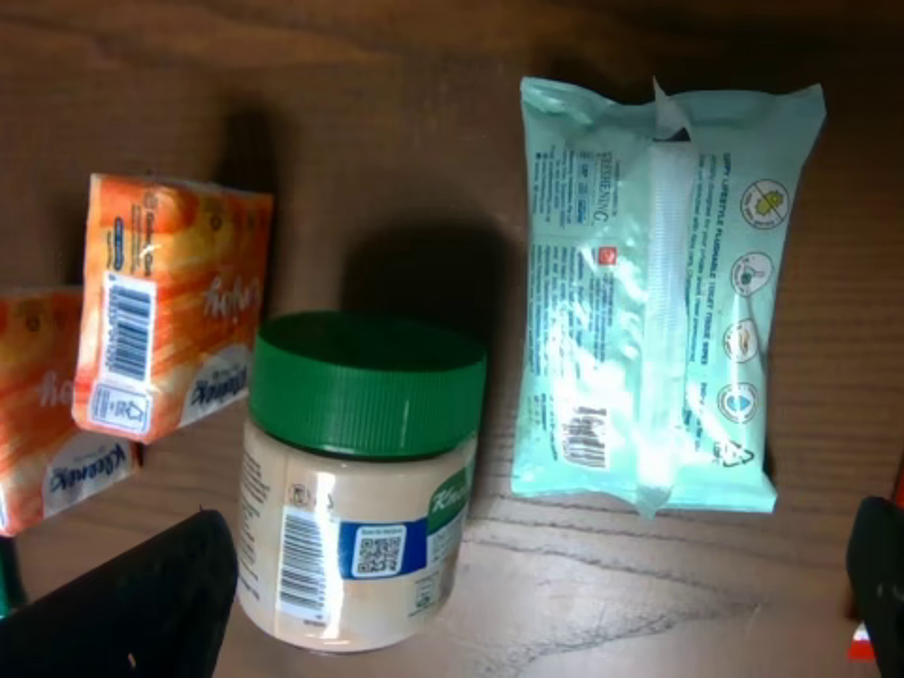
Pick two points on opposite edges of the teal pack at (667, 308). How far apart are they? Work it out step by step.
True size ≈ 12.3 cm
Opposite edges: (662, 507), (673, 97)
Size in the image = √((673 − 662)² + (507 − 97)²) = 410 px
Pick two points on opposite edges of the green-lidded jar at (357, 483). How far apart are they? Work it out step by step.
True size ≈ 6.1 cm
Opposite edges: (243, 470), (468, 497)
Size in the image = √((468 − 243)² + (497 − 470)²) = 227 px
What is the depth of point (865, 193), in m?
0.18
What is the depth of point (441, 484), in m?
0.17
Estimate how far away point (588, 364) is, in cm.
18.2
